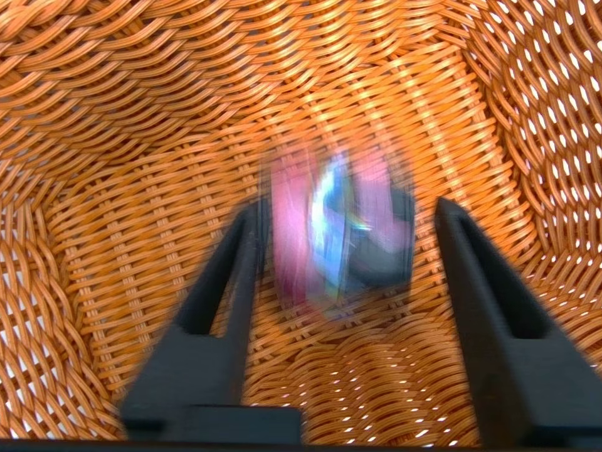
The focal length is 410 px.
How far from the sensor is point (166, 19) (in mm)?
157

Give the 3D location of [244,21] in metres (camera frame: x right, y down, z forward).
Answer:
(-0.023, -0.086, 0.171)

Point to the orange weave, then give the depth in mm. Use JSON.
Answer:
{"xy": [96, 188], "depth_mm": 217}

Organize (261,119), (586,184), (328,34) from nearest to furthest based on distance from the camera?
(586,184) < (328,34) < (261,119)

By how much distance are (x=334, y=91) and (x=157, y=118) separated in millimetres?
90

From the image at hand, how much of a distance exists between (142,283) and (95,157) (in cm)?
6.8

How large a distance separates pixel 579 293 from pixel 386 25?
14.9 cm

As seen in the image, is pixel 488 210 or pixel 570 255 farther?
pixel 488 210

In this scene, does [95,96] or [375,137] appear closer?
[95,96]

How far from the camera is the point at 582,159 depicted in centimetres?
16.6

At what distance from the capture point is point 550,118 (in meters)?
0.176

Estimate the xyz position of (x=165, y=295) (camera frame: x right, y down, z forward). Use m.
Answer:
(-0.069, 0.036, 0.210)

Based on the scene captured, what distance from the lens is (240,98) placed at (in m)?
0.207

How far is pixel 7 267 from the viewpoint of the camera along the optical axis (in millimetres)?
193

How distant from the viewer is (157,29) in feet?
0.523

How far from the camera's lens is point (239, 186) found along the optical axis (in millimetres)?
212

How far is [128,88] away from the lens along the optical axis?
7.09 inches

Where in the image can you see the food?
(341, 231)

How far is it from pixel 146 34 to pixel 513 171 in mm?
180
